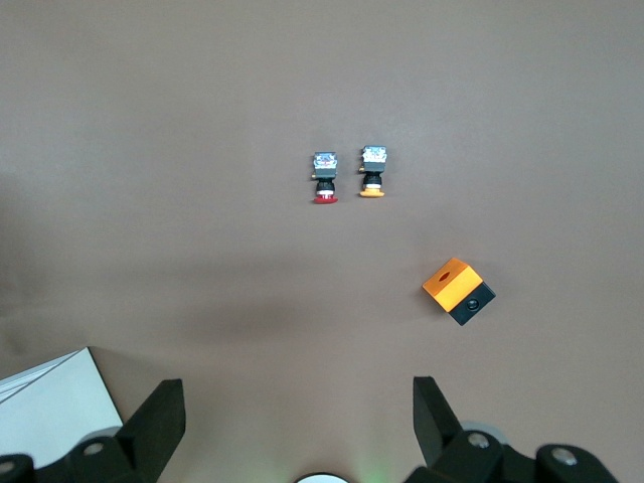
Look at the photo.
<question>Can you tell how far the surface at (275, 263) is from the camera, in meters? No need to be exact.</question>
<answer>Around 0.65 m.</answer>
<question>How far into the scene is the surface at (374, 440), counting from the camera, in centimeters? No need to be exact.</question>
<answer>Close to 70 cm.</answer>
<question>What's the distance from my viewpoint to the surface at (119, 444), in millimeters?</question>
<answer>Its depth is about 110 mm.</answer>
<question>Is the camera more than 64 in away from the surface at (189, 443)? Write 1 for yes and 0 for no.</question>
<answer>0</answer>
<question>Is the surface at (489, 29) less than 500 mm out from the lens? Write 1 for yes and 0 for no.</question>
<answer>0</answer>
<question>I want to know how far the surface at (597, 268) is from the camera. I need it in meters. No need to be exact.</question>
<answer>Approximately 0.65 m.</answer>
